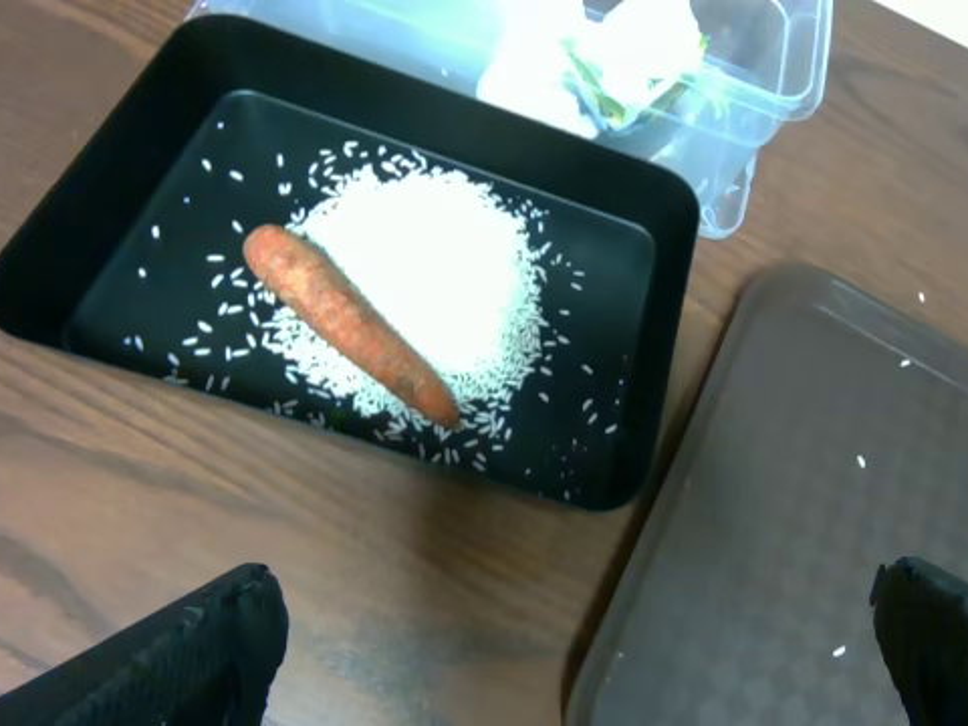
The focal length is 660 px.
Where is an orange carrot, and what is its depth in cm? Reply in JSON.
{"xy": [351, 325], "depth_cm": 29.4}
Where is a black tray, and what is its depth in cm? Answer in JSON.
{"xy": [77, 243], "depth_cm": 28.4}
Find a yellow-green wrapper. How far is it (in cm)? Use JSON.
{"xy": [632, 71], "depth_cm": 32.6}
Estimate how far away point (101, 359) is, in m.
0.28
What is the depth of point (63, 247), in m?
0.28
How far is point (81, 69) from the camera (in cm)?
34.4
